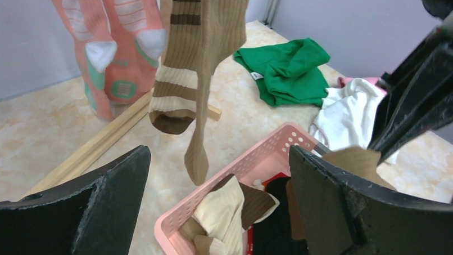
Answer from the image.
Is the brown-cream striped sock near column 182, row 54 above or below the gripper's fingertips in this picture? above
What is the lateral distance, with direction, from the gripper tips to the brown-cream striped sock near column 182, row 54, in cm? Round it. left by 3cm
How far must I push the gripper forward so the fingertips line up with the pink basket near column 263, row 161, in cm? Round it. 16cm
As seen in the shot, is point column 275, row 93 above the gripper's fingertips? yes
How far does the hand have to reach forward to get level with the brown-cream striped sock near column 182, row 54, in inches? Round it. 4in
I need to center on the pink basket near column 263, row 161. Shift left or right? right
